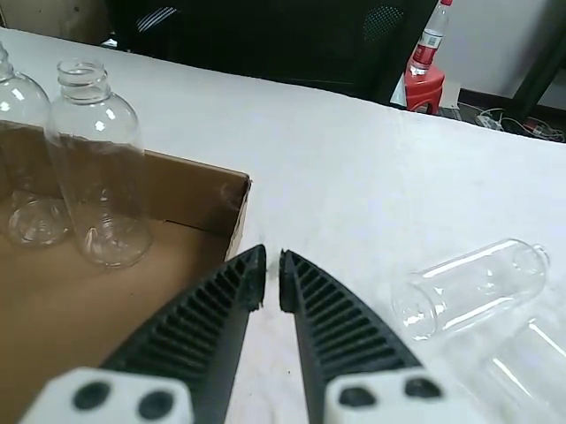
farther-by point (422,259) vs point (156,299) ... 0.062 metres
distance from camera to point (259,25) ... 0.528 metres
camera-to-point (229,143) distance ... 0.366 metres
